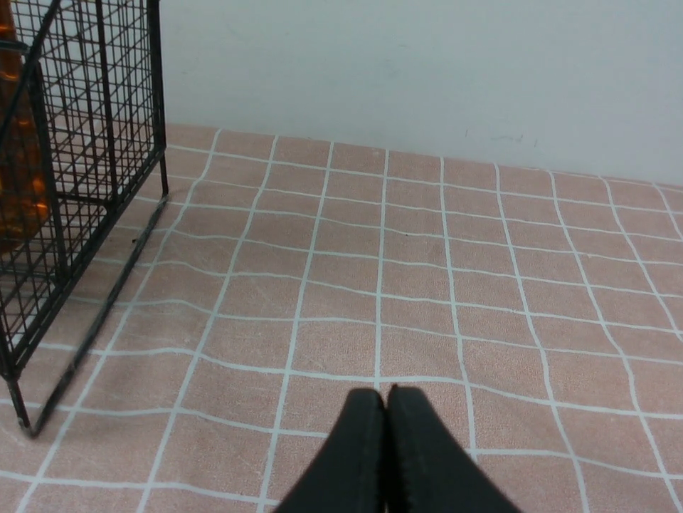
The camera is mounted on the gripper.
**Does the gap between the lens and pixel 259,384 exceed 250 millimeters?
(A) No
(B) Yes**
B

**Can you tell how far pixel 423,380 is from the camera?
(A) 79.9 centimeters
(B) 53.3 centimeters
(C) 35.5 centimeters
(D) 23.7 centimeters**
C

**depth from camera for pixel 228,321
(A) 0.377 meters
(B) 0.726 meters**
A

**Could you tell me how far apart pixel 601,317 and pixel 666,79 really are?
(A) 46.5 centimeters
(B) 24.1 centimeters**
B

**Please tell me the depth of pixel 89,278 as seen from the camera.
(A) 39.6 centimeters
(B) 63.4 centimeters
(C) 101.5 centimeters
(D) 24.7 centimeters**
A

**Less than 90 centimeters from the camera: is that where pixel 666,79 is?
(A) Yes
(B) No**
A

